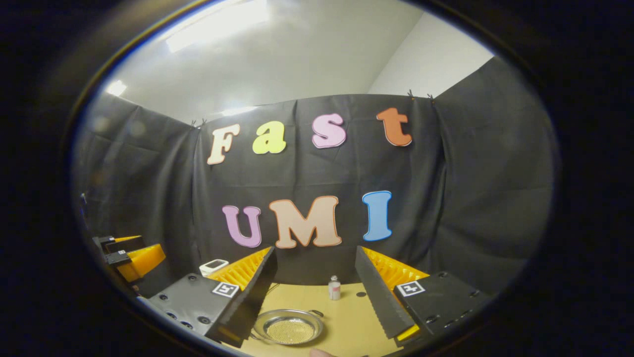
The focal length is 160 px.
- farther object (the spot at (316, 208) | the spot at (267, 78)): the spot at (267, 78)
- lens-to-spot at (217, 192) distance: 88 centimetres
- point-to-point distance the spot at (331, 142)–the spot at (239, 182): 60 centimetres
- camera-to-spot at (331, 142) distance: 86 centimetres
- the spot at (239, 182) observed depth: 87 centimetres
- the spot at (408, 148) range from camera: 80 centimetres
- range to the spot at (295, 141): 87 centimetres
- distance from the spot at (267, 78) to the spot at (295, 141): 145 centimetres
